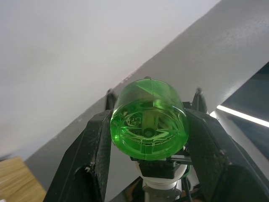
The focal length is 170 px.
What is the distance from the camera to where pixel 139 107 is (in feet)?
0.292

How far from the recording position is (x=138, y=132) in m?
0.092

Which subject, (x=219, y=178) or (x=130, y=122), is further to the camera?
(x=130, y=122)

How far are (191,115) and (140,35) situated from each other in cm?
37.2

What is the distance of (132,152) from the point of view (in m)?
0.095

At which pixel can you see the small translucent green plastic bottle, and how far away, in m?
(148, 126), 0.090 m

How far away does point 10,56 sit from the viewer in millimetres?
192

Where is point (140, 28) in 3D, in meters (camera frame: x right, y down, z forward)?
(0.016, -0.164, 0.384)

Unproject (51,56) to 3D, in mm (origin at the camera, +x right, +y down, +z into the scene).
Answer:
(-120, -64, 244)

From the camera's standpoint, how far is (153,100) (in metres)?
0.088

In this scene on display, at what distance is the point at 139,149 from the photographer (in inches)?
3.71

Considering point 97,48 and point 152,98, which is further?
point 97,48

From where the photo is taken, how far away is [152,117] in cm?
8.9

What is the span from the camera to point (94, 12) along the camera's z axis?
0.230 m

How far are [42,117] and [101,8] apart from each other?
0.313m

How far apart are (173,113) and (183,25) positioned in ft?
2.177

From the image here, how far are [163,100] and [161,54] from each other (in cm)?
60.4

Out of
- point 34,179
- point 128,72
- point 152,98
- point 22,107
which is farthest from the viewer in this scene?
point 128,72
